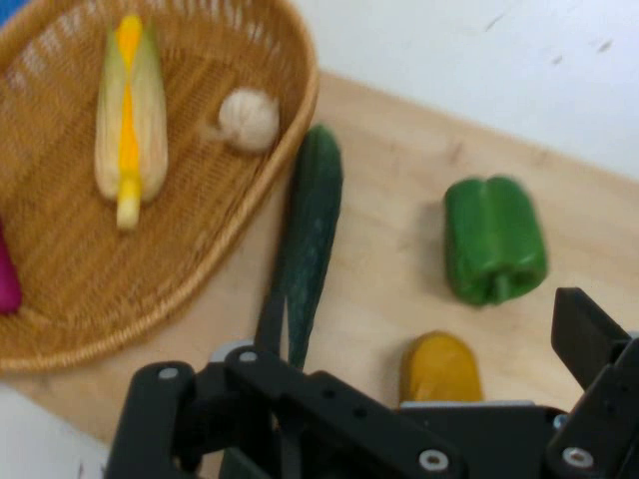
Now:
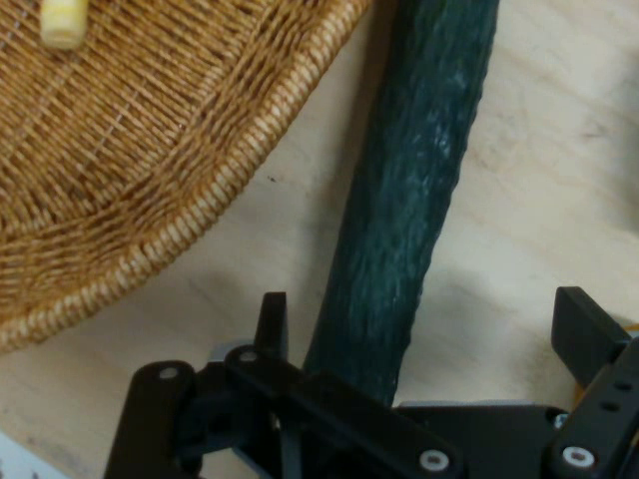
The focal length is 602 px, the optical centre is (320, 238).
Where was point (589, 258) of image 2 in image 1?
[407, 310]
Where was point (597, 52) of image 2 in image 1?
[402, 206]
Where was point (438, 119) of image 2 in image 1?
[309, 241]
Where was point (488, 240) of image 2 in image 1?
[352, 306]
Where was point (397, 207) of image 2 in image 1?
[291, 284]
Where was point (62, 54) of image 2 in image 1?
[125, 233]
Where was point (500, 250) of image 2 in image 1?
[359, 310]
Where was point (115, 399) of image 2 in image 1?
hidden
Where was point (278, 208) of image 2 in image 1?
[238, 299]
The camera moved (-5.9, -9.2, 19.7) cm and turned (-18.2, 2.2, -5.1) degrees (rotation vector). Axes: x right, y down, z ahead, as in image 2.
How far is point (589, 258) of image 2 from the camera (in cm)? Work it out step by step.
Same point in image 1: (407, 310)
Lens distortion: small
With the camera's turn undone = (407, 310) rotated by (18.2, -2.2, 5.1) degrees = (386, 124)
Disparity in x = 386 - 589 = -203 px
Pixels from centre = 386 - 320 = 66 px
Depth = (focal length × move right - pixels from centre × move ahead) / disparity = (602 × (-5.9) - 66 × 19.7) / (-203) = (-3551.8 - 1300.2) / (-203) = -4852 / (-203) = 23.9 cm
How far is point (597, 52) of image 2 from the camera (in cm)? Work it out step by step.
Same point in image 1: (402, 206)
Lens distortion: small
With the camera's turn undone = (402, 206) rotated by (18.2, -2.2, 5.1) degrees = (395, 12)
Disparity in x = 395 - 597 = -202 px
Pixels from centre = 395 - 320 = 75 px
Depth = (focal length × move right - pixels from centre × move ahead) / disparity = (602 × (-5.9) - 75 × 19.7) / (-202) = (-3551.8 - 1477.5) / (-202) = -5029.3 / (-202) = 24.9 cm
